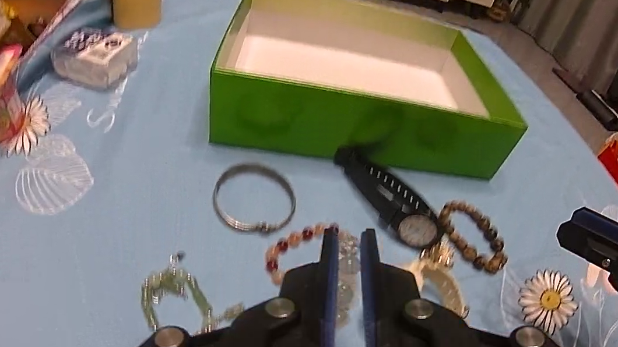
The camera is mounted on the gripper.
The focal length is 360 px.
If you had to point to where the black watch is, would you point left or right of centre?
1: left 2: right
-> 2: right
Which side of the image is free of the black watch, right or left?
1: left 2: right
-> 1: left
